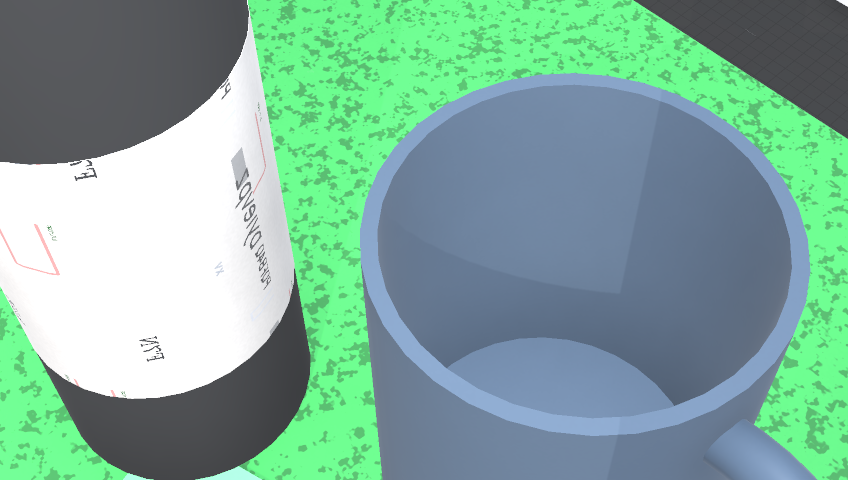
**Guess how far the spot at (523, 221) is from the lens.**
25.7 centimetres

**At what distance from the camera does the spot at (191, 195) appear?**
20.5 centimetres

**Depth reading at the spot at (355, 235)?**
32.3 centimetres

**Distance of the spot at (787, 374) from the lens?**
29.5 centimetres

